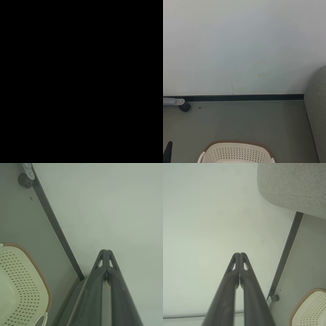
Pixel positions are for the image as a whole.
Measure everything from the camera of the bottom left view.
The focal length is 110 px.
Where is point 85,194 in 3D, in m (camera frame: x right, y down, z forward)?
(0.022, -0.255, 0.564)

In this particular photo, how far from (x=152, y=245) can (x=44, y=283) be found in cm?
57.3

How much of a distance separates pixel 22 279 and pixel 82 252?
1.272ft

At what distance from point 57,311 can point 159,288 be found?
0.710 metres

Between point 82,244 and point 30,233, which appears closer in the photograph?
point 30,233

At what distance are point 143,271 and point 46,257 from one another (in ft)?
2.027

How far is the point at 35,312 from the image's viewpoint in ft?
1.407

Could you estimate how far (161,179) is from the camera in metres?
0.408

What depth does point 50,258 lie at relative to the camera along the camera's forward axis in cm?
69.4

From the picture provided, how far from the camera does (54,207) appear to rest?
2.183 ft

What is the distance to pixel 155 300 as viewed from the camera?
2.457 ft

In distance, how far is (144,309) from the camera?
2.771ft

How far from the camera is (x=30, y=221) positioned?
1.989 feet

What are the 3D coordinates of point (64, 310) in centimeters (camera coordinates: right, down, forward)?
(-11.0, 42.5, 70.9)

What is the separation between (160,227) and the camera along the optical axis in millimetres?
497

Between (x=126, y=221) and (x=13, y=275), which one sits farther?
(x=126, y=221)

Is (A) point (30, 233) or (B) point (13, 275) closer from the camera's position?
(B) point (13, 275)
